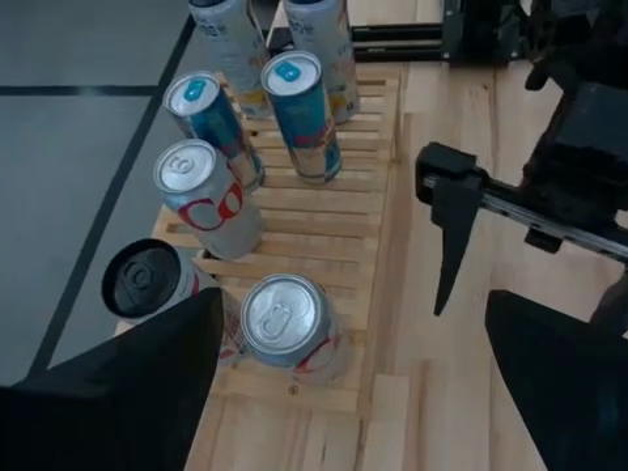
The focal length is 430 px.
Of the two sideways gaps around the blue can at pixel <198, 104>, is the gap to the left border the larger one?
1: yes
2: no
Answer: 2
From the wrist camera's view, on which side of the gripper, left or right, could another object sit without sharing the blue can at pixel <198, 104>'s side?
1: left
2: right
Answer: 2
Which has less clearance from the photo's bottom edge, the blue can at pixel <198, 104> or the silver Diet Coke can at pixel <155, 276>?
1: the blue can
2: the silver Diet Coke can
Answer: 2
